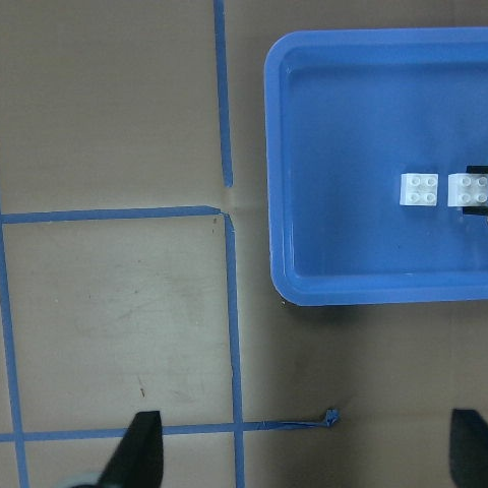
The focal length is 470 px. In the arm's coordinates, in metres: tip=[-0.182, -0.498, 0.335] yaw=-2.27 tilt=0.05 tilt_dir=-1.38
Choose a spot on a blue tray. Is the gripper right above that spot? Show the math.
Blue tray: at (369, 107)
Spot straight below the gripper: (276, 281)
Error right in the image ≈ 0.100 m
Error up in the image ≈ 0.174 m
Image right, in the arm's axes = (cos(yaw), sin(yaw)) = (cos(-2.27), sin(-2.27)) = (-0.644, -0.765)
Image up, in the arm's axes = (-sin(yaw), cos(yaw)) = (0.765, -0.644)
Move = error right · image right + error up · image up = 0.100 · (-0.644, -0.765) + 0.174 · (0.765, -0.644) = (0.069, -0.189) m
Goal = tip + move = (-0.182, -0.498) + (0.069, -0.189) = (-0.113, -0.687) m
Length of the move = √(0.069² + (-0.189)²) = 0.201 m
Lined up (within 0.02 m)? 0.201 ≥ 0.02, so no
